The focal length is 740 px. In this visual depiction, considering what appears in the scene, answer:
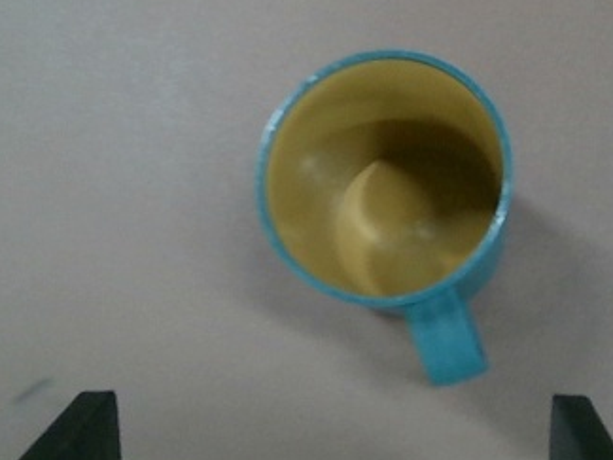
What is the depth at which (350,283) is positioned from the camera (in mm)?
319

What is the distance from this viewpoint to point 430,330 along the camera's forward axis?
0.735 feet

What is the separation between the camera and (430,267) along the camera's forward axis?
31.6 centimetres

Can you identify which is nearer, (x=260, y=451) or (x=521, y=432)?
(x=521, y=432)

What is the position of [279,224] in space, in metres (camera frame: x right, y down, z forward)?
(-0.009, -0.002, 0.244)

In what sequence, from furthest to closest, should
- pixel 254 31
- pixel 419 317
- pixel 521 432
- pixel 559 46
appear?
1. pixel 254 31
2. pixel 559 46
3. pixel 521 432
4. pixel 419 317

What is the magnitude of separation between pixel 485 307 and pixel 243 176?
12.7cm

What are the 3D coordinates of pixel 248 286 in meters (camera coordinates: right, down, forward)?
(-0.025, 0.025, 0.337)

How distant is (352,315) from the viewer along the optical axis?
0.32 metres

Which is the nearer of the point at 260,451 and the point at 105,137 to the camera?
the point at 260,451

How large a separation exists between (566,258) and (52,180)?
0.817 ft

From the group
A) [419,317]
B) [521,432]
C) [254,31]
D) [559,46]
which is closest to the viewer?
[419,317]

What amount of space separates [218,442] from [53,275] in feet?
0.37

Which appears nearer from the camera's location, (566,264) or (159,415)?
(566,264)

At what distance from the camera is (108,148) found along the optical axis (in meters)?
0.37

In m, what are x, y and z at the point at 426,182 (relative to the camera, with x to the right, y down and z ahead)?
(0.054, -0.021, 0.322)

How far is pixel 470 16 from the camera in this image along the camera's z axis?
335 mm

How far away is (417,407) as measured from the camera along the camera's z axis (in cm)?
30.7

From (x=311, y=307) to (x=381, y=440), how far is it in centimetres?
6.3

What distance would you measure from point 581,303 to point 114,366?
207 mm

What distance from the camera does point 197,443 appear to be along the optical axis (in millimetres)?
329

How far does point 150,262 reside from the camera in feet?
1.16

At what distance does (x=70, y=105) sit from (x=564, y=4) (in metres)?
0.25
